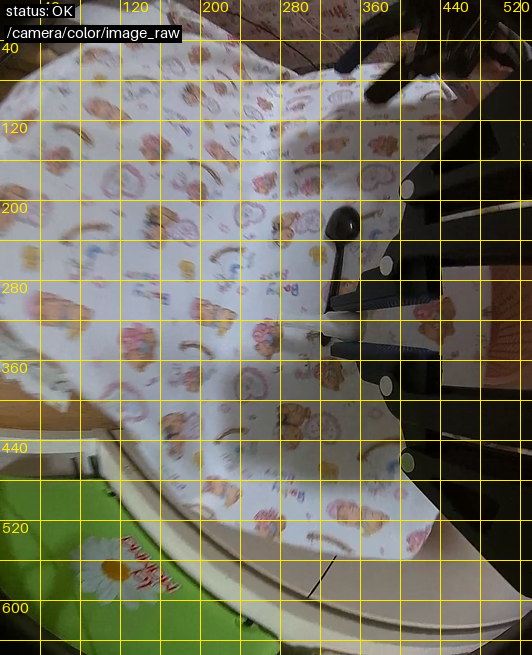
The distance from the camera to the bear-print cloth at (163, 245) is 7.1 inches.
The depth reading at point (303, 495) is 6.5 inches.
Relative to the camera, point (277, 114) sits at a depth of 10.0 inches.
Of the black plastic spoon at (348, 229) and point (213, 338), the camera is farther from point (213, 338).
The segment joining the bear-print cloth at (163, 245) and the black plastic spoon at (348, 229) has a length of 5.8 inches.
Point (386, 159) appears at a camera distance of 6.7 inches.
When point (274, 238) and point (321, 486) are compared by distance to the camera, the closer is point (321, 486).
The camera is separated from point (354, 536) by 5.4 inches.
